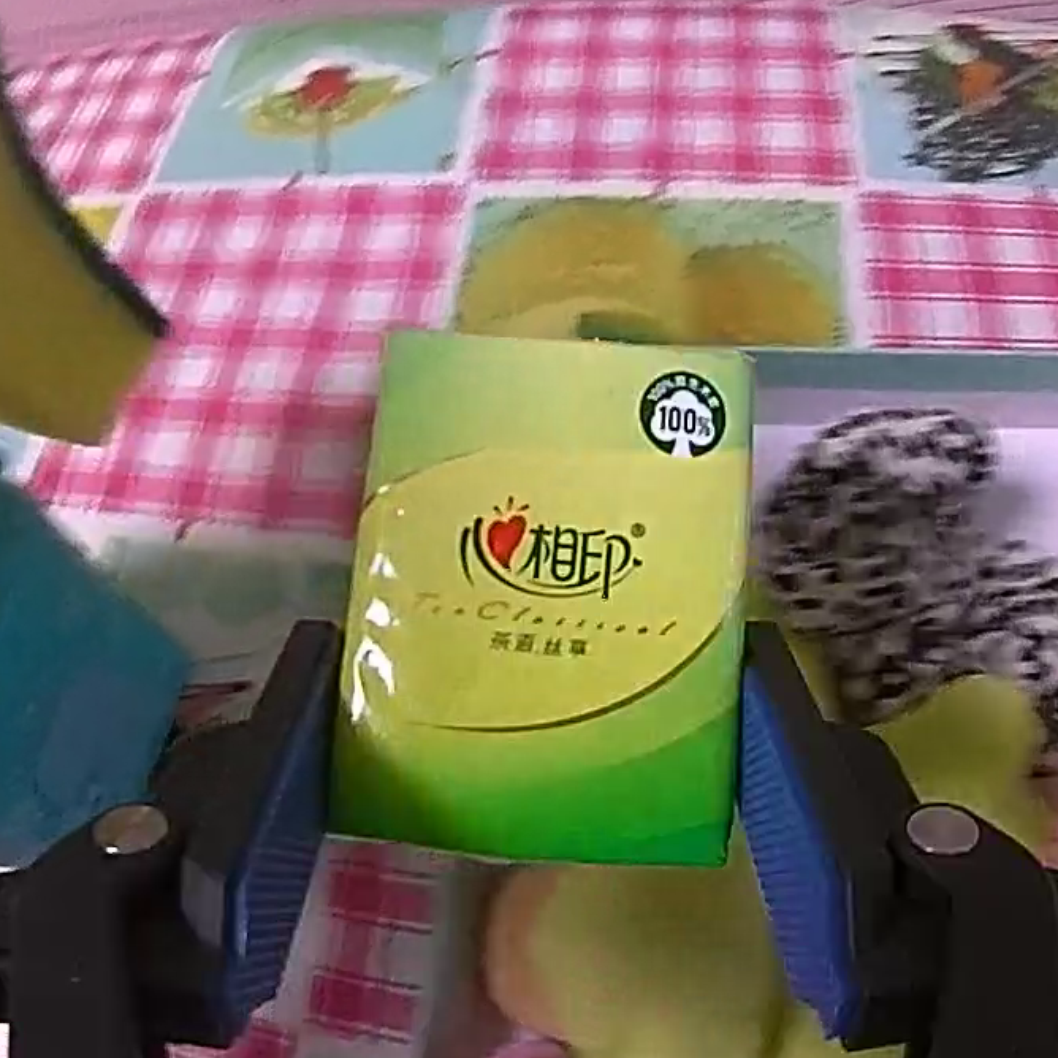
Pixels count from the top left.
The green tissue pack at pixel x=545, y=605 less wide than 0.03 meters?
No.

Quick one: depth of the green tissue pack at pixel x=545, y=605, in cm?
I'd say 10.8 centimeters.

